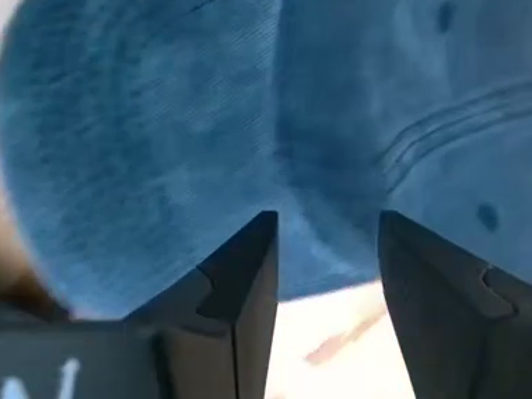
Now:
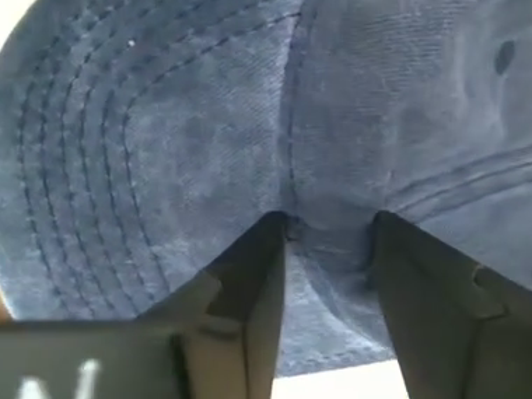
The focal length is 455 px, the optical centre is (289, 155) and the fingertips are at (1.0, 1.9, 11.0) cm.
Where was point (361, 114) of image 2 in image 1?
[345, 57]
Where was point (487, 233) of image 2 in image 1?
[444, 178]
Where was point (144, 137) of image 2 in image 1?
[152, 77]
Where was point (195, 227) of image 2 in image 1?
[197, 160]
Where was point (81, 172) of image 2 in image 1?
[93, 109]
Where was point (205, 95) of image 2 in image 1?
[207, 40]
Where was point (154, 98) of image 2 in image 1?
[162, 42]
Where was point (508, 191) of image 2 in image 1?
[457, 140]
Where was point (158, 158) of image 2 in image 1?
[165, 96]
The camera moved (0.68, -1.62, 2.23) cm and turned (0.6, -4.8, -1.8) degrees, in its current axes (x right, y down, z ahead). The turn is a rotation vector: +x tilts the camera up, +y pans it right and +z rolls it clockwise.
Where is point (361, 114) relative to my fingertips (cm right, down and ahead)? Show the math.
Same point in image 1: (345, 57)
Lens distortion: small
Without the rotation = (345, 57) rotated by (-0.6, 4.8, 1.8) degrees = (387, 63)
Parallax in y = 63 - 114 = -51 px
Pixels from centre = 63 - 155 = -92 px
Depth = (focal length × move down - pixels from centre × move ahead) / parallax = (455 × (-1.62) - (-92) × 2.23) / (-51) = (-737.1 - (-205.16)) / (-51) = -531.94 / (-51) = 10.4 cm
Right of the camera = (x - centre x) × depth / focal length = (361 - 289) × 10.4 / 455 = 1.6 cm
Down from the camera = (y - centre y) × depth / focal length = (114 - 155) × 10.4 / 455 = -0.9 cm
From the fingertips = (right, down, depth) - fingertips = (1.6, -0.9, 10.4) - (1.0, 1.9, 11.0) = (0.6, -2.8, -0.6) cm
If I closed now, would that point be between the fingertips? no
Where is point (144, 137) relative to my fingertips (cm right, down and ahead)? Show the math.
Same point in image 1: (152, 77)
Lens distortion: small
Without the rotation = (152, 77) rotated by (-0.6, 4.8, 1.8) degrees = (195, 80)
Parallax in y = 80 - 137 = -57 px
Pixels from centre = 80 - 155 = -75 px
Depth = (focal length × move down - pixels from centre × move ahead) / parallax = (455 × (-1.62) - (-75) × 2.23) / (-57) = (-737.1 - (-167.25)) / (-57) = -569.85 / (-57) = 10.0 cm
Right of the camera = (x - centre x) × depth / focal length = (144 - 289) × 10.0 / 455 = -3.2 cm
Down from the camera = (y - centre y) × depth / focal length = (137 - 155) × 10.0 / 455 = -0.4 cm
From the fingertips = (right, down, depth) - fingertips = (-3.2, -0.4, 10.0) - (1.0, 1.9, 11.0) = (-4.2, -2.3, -1.0) cm
If I closed now, would that point be between the fingertips? no
